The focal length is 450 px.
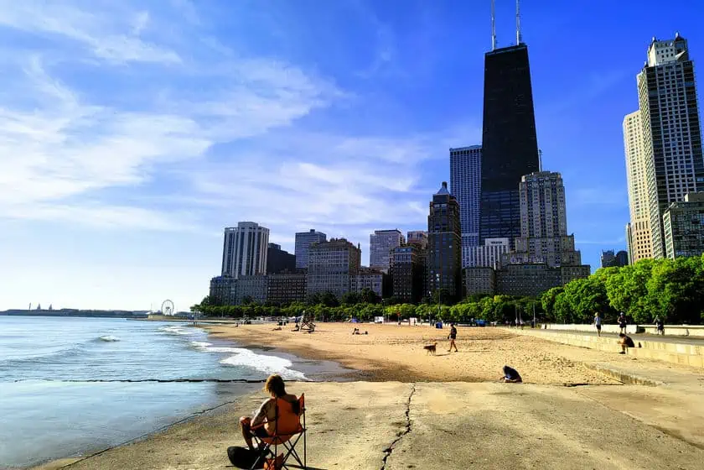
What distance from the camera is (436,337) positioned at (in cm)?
5459

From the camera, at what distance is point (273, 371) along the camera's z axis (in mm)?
23078

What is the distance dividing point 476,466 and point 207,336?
6735cm

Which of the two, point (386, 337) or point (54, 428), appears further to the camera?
point (386, 337)

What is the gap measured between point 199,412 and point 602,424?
9571mm

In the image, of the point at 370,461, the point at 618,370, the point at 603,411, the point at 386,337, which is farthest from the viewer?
the point at 386,337

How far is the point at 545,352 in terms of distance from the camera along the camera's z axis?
3048 cm

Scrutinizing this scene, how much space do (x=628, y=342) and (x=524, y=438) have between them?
21.5 m

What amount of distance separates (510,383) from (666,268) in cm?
5167

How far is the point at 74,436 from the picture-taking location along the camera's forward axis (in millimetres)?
10688

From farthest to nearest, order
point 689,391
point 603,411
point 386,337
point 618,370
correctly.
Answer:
point 386,337 > point 618,370 > point 689,391 > point 603,411

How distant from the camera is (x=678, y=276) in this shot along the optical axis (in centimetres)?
5250

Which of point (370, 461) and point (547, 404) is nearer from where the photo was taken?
point (370, 461)

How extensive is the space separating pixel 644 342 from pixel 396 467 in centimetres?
2616

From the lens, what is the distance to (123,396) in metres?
15.8

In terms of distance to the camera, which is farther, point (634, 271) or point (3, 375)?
point (634, 271)

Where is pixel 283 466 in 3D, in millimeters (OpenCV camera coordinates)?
(-976, 3299, 6492)

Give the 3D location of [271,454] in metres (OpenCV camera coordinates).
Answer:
(-1.23, 3.33, 6.91)

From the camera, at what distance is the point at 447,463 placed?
261 inches

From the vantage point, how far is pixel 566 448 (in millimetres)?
7312

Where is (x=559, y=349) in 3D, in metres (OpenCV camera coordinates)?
(15.02, 8.28, 32.91)

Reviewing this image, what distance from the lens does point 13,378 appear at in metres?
21.4

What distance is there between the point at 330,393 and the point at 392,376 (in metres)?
6.94
